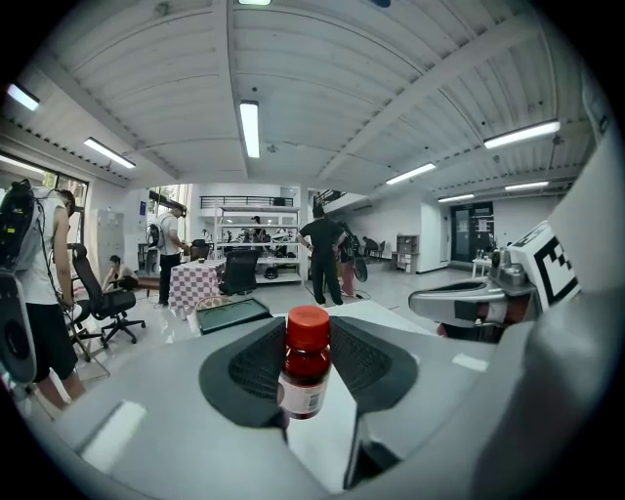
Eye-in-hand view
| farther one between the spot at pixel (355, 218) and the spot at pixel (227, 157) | The spot at pixel (355, 218). |
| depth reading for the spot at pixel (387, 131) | 1.91 m. |
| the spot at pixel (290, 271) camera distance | 4.03 m. |
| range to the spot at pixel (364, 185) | 4.46 m. |
